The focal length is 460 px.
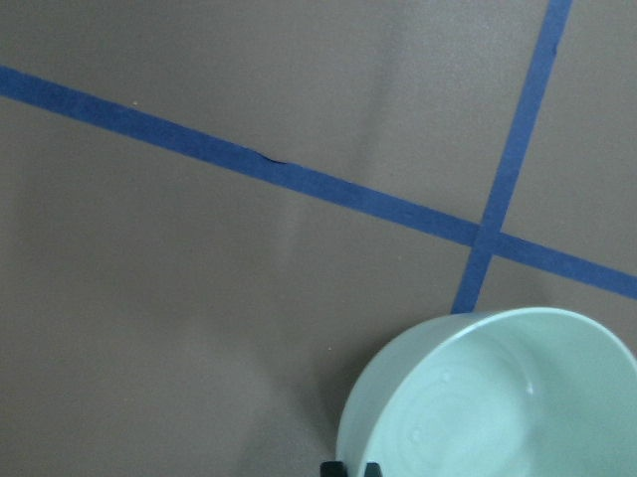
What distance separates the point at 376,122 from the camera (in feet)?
0.594

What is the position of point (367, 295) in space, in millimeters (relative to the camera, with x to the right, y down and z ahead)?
(20, 23, 189)

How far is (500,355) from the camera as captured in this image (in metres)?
0.195

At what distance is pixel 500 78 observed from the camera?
0.611ft

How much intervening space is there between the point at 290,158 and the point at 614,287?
0.505 ft

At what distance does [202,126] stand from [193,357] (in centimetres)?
8.9

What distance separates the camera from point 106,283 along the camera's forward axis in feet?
0.570

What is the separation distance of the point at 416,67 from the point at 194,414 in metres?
0.163

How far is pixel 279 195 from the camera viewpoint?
0.179m

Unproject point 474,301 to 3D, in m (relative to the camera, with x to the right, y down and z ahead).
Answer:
(0.066, 0.026, 0.195)

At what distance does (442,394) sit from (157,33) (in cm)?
18.0

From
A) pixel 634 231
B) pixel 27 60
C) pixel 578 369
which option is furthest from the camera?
pixel 634 231

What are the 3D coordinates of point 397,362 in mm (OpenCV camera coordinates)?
(30, 46, 173)

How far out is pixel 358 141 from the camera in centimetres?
18.1

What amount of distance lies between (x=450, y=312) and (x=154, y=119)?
0.140 m

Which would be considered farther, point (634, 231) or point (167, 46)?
point (634, 231)

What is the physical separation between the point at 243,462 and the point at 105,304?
0.085 metres

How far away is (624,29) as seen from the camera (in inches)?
7.54

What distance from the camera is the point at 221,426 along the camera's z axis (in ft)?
0.611

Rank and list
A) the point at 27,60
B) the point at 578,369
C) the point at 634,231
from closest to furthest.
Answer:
the point at 27,60 < the point at 578,369 < the point at 634,231

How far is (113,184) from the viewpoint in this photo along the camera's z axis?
170 millimetres
